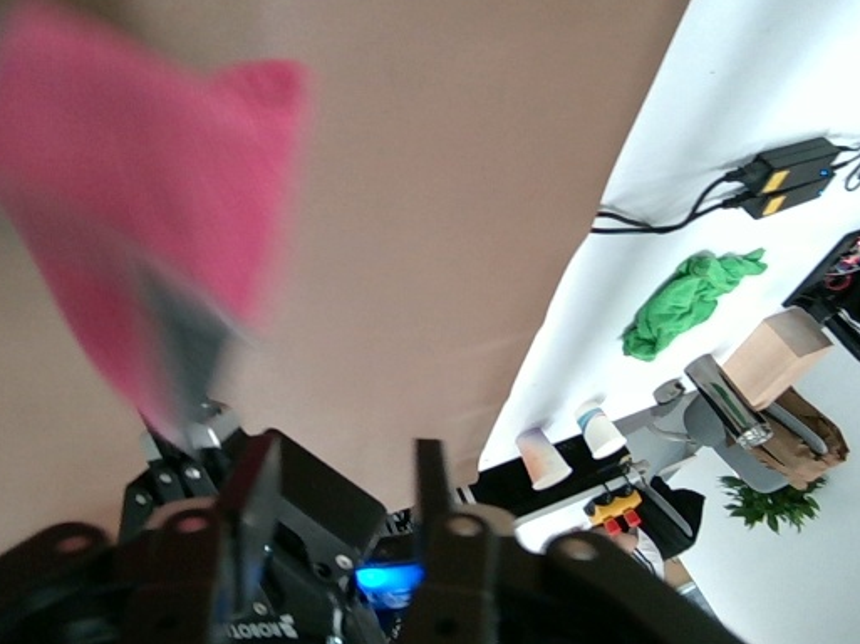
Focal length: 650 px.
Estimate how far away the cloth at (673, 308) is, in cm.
92.7
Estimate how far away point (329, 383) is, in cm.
72.7
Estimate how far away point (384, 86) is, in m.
0.45
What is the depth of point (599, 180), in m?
0.63
